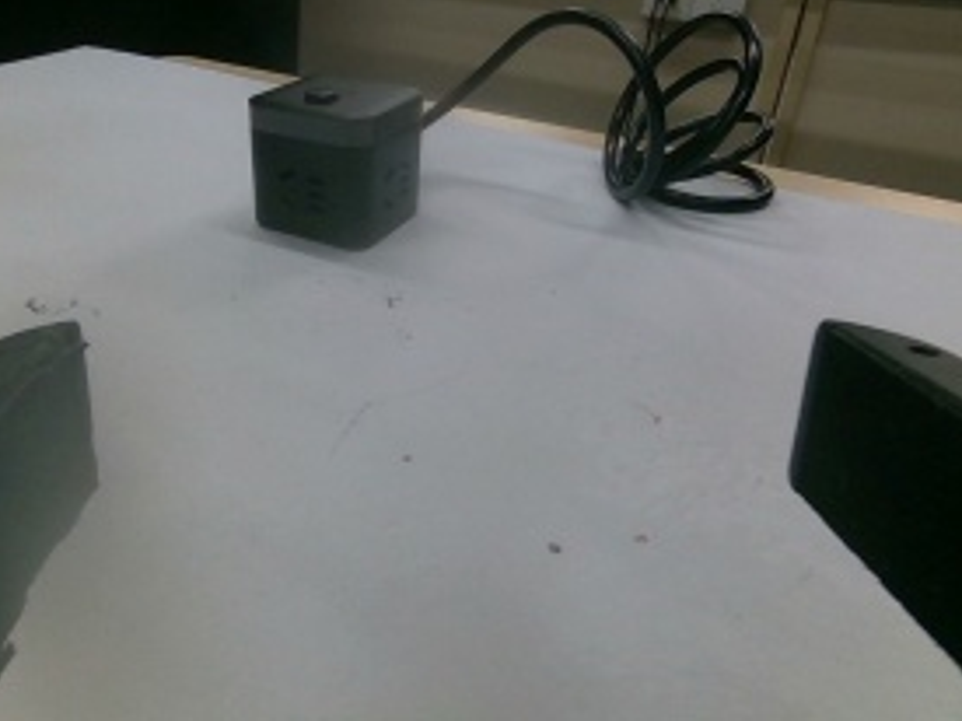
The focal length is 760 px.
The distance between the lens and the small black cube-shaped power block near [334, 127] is 11.7 inches.
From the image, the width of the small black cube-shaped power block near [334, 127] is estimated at 2.8 inches.
